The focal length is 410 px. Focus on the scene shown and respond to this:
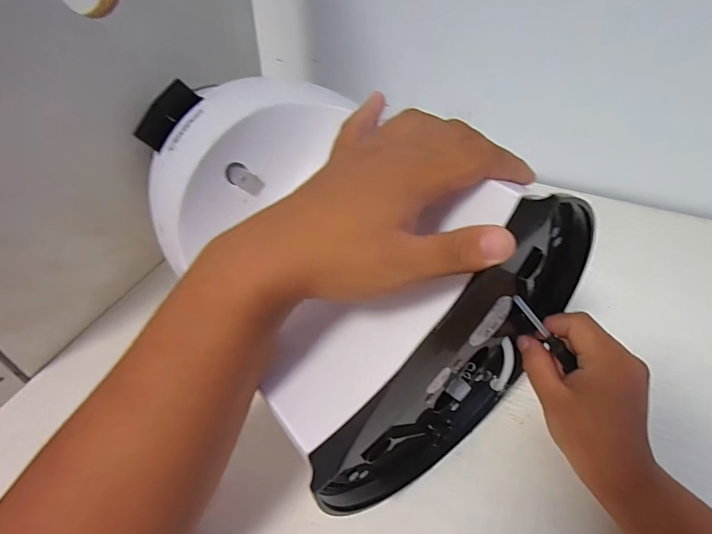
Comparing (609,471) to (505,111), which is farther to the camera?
(505,111)

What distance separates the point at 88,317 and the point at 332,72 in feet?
1.533

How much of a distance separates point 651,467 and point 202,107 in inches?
14.73

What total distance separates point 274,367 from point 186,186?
0.419ft

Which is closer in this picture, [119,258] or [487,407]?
[487,407]

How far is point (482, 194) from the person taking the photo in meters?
0.199

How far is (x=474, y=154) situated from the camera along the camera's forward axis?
19.2cm

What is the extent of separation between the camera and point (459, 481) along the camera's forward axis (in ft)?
0.940

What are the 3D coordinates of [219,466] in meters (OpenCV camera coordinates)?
(-0.071, 0.106, 0.215)

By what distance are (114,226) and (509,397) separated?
0.388m

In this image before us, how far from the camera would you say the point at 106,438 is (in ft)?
0.617

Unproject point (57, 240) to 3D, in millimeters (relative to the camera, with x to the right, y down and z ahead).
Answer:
(-236, -20, 343)

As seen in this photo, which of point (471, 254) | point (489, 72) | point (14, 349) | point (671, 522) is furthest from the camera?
point (489, 72)

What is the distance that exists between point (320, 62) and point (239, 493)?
571mm

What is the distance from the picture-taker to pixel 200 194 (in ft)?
0.875

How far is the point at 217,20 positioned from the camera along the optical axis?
16.83 inches

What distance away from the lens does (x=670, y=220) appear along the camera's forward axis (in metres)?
0.617

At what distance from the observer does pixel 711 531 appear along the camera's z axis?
0.210 meters

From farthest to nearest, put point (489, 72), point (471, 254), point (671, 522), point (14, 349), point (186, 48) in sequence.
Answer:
point (489, 72) → point (186, 48) → point (14, 349) → point (671, 522) → point (471, 254)

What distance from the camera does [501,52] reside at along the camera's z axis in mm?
967

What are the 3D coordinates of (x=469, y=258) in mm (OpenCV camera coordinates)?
(48, -3, 170)

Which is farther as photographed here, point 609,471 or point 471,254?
point 609,471

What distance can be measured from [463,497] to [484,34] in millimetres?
1026
